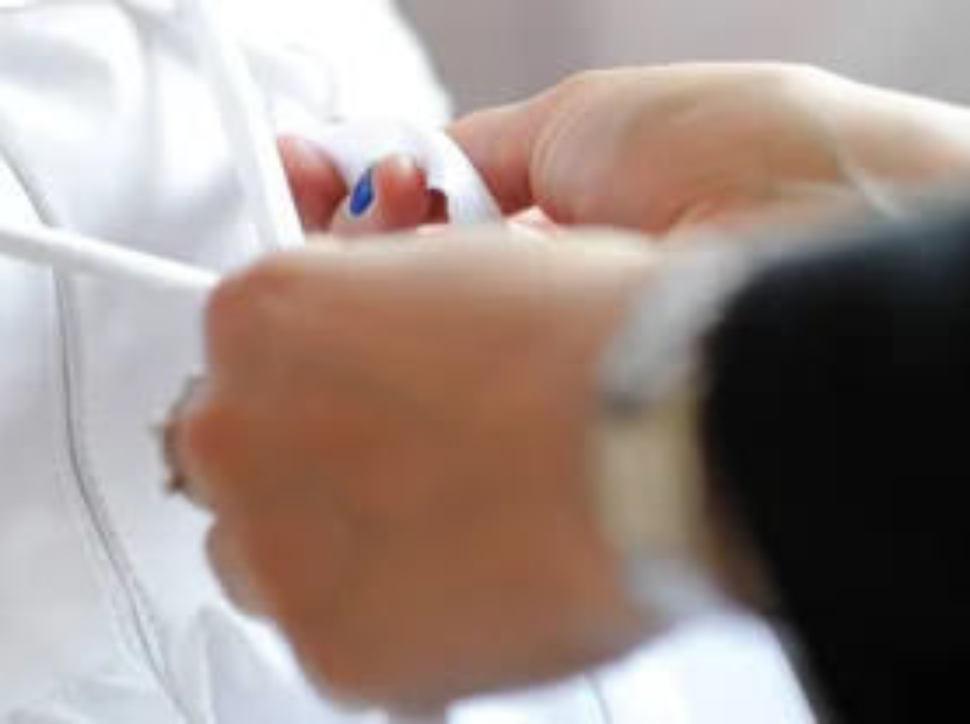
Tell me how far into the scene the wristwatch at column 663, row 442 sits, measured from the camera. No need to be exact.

54 centimeters.

